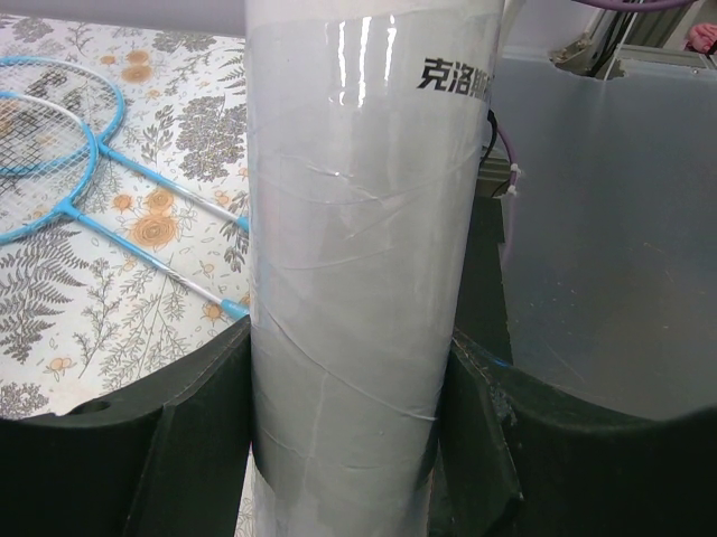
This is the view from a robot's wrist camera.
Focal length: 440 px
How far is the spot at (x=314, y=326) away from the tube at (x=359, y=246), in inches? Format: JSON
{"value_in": 0.8}
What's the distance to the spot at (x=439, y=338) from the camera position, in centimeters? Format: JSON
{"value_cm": 10.4}
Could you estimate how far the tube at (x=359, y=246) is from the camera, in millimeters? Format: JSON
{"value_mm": 89}
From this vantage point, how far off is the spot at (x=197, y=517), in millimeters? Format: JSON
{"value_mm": 83}
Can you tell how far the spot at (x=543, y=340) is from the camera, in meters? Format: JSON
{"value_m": 0.409}
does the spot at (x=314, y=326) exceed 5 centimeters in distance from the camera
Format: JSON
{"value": true}
